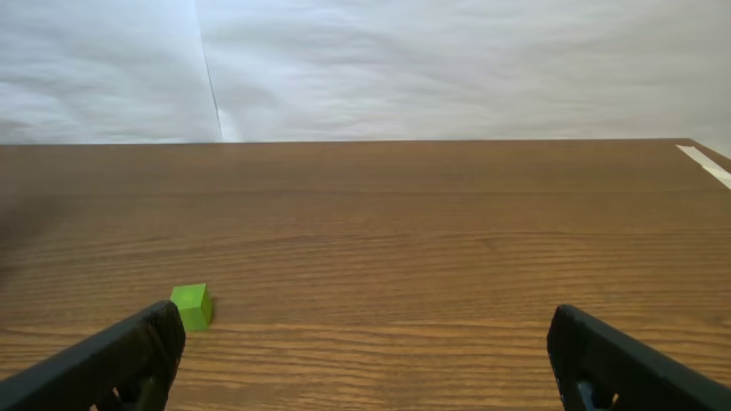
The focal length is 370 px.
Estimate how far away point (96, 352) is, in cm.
7.1
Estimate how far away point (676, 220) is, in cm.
43.1
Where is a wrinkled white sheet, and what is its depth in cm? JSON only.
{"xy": [340, 70], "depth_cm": 56.4}
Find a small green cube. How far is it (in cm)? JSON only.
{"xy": [191, 298], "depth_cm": 29.9}
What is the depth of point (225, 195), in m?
0.482
